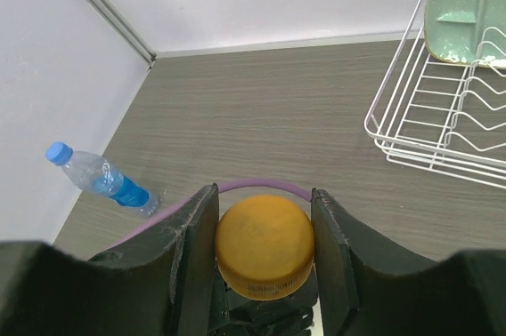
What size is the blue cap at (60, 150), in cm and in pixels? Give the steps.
Physical span ~ 3.2 cm
Edge pixels: (53, 162), (65, 144)
Span in the image = sqrt((65 - 53)**2 + (162 - 144)**2) = 22 px
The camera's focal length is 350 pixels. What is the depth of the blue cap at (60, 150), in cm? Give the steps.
Depth = focal length * physical span / span in the image = 350 * 3.2 / 22 = 50.9 cm
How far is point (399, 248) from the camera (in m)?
0.084
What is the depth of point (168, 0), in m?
0.795
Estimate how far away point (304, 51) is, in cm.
73.7
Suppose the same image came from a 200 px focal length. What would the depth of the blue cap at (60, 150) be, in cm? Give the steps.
Depth = focal length * physical span / span in the image = 200 * 3.2 / 22 = 29.1 cm
